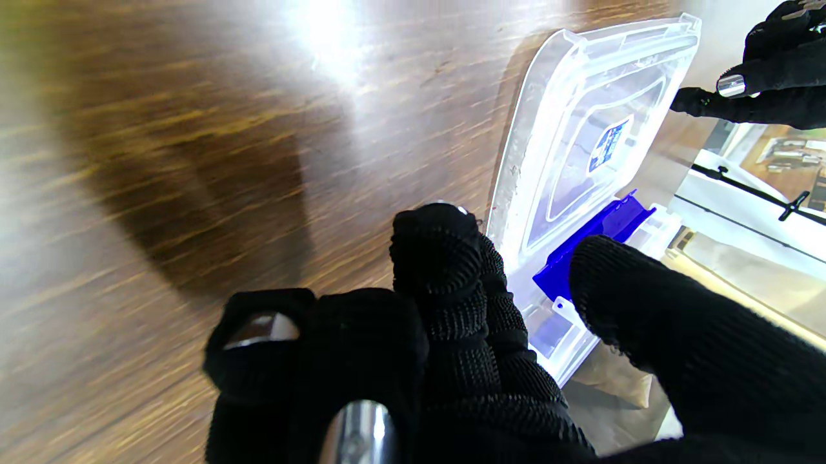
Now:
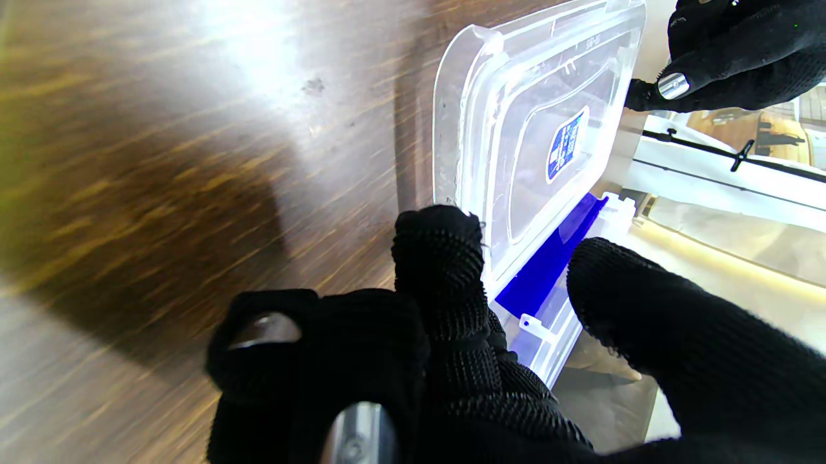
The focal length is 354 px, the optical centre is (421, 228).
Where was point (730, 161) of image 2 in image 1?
[780, 210]
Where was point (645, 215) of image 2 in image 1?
[680, 248]
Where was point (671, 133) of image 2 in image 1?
[722, 171]
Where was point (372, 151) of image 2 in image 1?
[469, 100]
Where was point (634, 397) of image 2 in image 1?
[638, 423]
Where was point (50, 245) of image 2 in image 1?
[252, 100]
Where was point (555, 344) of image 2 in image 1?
[582, 332]
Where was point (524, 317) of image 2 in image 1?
[558, 299]
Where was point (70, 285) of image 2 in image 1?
[253, 137]
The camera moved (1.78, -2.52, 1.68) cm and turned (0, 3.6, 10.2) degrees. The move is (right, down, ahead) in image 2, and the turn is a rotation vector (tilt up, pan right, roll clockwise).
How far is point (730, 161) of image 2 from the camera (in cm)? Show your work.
Same point in image 1: (780, 210)
Lens distortion: small
With the camera's turn undone = (780, 210) rotated by (0, -3.6, -10.2) degrees = (729, 153)
Shift in y = 153 − 161 = -8 px, too small to triangulate
Depth by eye ≈ 97.6 cm
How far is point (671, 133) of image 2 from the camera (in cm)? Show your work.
Same point in image 1: (722, 171)
Lens distortion: small
With the camera's turn undone = (722, 171) rotated by (0, -3.6, -10.2) degrees = (672, 126)
Shift in y = 126 − 133 = -7 px, too small to triangulate
Depth by eye ≈ 106.9 cm
